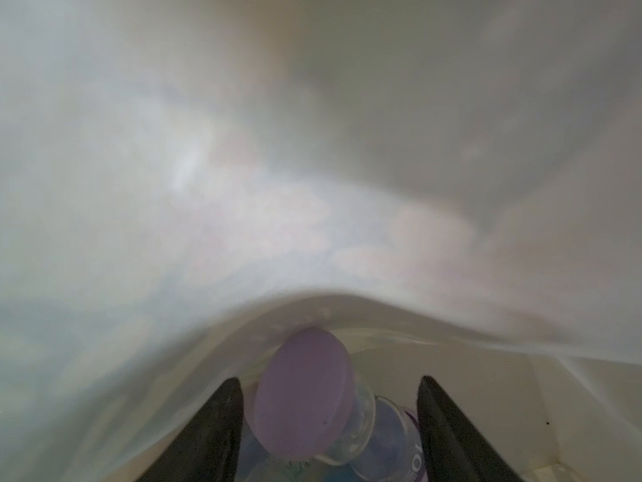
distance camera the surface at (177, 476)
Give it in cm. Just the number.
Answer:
6.3
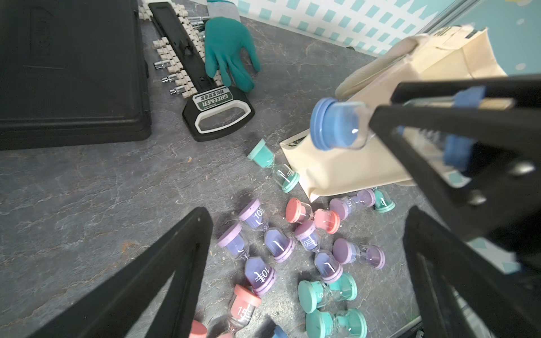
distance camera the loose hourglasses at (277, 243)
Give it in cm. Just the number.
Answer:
31.0
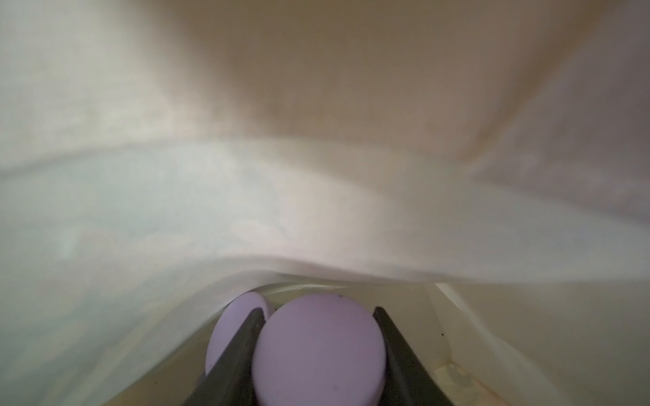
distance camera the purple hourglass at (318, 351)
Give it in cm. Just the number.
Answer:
6.9
